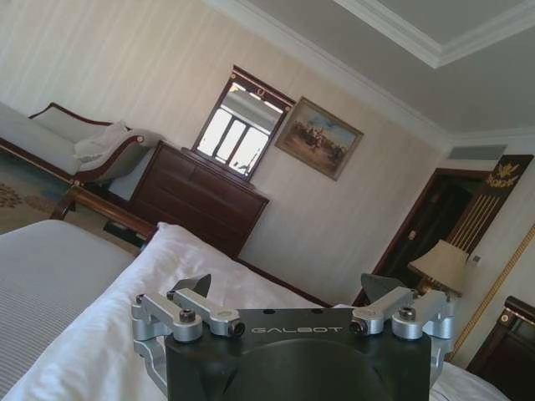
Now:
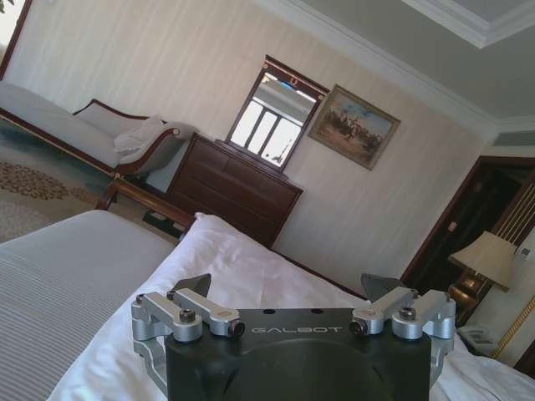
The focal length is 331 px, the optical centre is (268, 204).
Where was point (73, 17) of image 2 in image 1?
[30, 17]
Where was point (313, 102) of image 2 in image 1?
[280, 113]
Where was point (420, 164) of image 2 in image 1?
[382, 175]
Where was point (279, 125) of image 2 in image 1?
[247, 134]
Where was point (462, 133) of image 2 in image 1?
[420, 146]
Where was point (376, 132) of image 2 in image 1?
[341, 143]
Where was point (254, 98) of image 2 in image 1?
[222, 107]
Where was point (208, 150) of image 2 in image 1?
[174, 159]
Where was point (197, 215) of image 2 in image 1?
[160, 225]
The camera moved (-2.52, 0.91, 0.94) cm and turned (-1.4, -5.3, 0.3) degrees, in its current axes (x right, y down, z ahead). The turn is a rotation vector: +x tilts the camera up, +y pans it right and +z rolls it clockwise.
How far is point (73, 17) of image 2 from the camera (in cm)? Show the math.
Match in image 1: (30, 17)
Lens distortion: small
Without the rotation = (30, 17) rotated by (1.4, 5.3, -0.3) degrees = (70, 19)
Parallax in x = 70 - 73 = -3 px, too small to triangulate
Depth ≈ 327.7 cm
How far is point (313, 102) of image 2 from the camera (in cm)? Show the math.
Match in image 1: (280, 113)
Lens distortion: small
Without the rotation = (280, 113) rotated by (1.4, 5.3, -0.3) degrees = (311, 103)
Parallax in x = 311 - 313 = -2 px, too small to triangulate
Depth ≈ 339.9 cm
